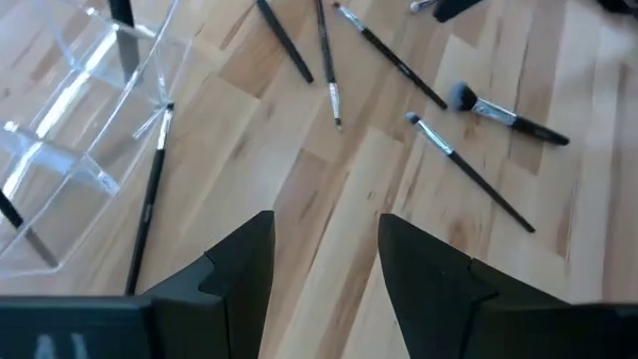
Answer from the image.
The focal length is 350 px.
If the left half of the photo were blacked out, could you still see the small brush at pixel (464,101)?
Yes.
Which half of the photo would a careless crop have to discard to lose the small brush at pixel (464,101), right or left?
Right.
